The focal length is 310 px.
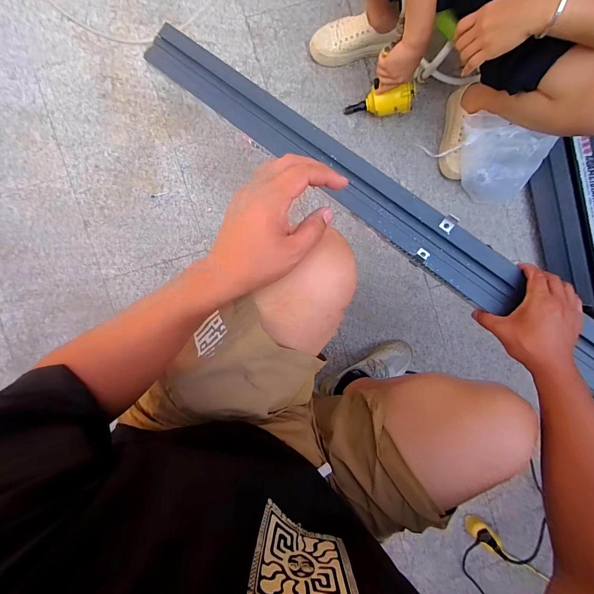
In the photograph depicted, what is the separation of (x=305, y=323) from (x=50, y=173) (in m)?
0.917

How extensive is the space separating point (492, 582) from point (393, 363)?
84.0 centimetres

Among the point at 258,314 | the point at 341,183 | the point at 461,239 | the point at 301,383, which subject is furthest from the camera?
the point at 461,239

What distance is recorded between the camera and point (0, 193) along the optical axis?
83.1 cm

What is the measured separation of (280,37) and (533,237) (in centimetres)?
96.3

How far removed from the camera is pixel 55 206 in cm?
84.5

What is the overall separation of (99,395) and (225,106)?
0.552 m

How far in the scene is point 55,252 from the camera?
33.34 inches

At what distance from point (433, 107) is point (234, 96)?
2.113ft

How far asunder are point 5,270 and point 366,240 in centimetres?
100.8

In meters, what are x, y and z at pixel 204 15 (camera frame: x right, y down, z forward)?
(-0.257, -0.781, 0.848)

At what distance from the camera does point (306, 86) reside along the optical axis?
88.3 cm

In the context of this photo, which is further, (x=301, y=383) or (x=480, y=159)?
(x=480, y=159)

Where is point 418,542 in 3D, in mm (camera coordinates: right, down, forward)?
(388, 788, 980)

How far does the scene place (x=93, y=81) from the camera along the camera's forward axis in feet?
2.754

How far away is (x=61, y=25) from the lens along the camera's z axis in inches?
32.76

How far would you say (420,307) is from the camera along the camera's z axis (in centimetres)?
93.0

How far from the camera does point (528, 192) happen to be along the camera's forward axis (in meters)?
0.927

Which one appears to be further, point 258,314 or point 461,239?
point 461,239

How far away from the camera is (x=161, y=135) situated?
858 millimetres

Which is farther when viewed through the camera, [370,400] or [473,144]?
[473,144]

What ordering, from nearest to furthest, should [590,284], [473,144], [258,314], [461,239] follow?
[258,314] < [461,239] < [473,144] < [590,284]

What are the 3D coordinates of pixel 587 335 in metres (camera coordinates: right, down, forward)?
(0.451, 0.060, 0.476)
